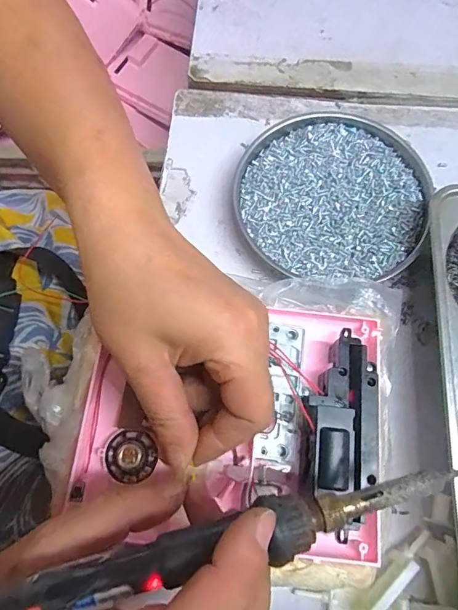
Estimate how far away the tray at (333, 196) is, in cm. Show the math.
Opposite edges: (232, 191), (434, 191)
Physical size ≈ 14.6 cm
Apparent size = 434 - 232 = 202 px
Focal length ≈ 430 px
Distance = focal length × physical size / apparent size = 430 × 14.6 / 202 = 31.1 cm
